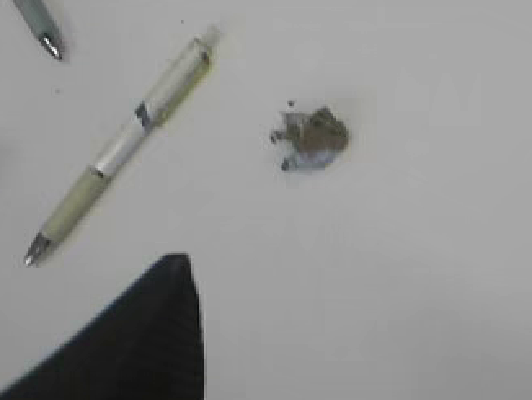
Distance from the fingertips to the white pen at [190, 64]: 31.9 cm.
